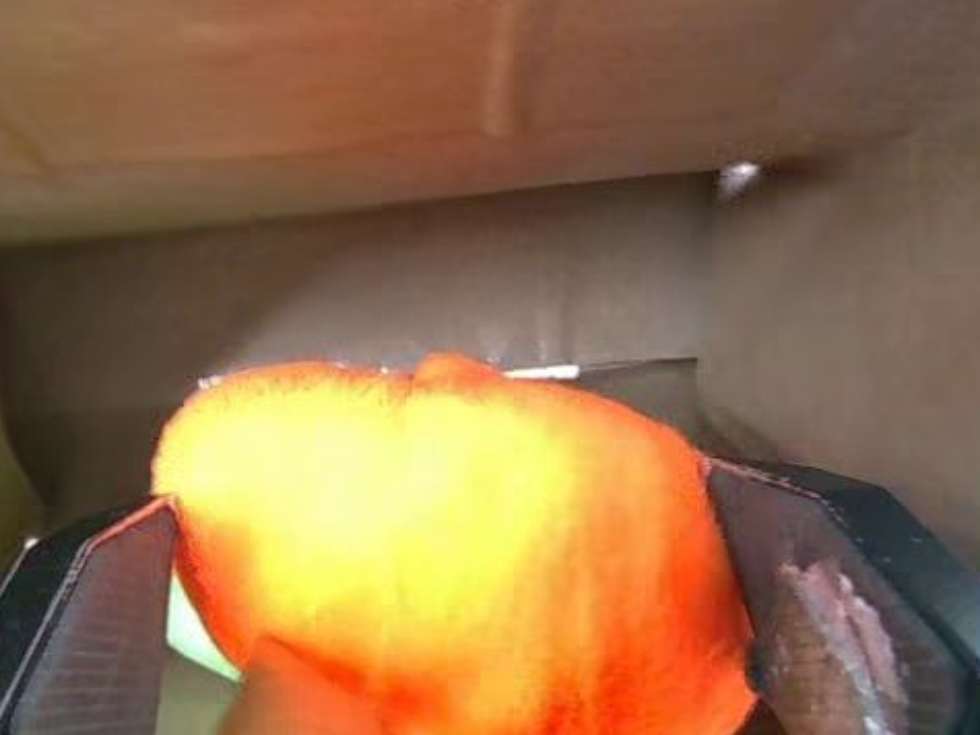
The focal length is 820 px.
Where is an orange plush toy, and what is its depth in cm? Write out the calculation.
Location: (456, 568)
Endpoints: (209, 629), (738, 598)
Apparent size = √((738 - 209)² + (629 - 598)²) = 530 px
True size ≈ 6.4 cm
Distance from the camera = focal length · true size / apparent size = 820 · 6.4 / 530 = 9.9 cm
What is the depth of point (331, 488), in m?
0.10
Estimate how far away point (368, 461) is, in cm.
9.5
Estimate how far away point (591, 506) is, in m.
0.09
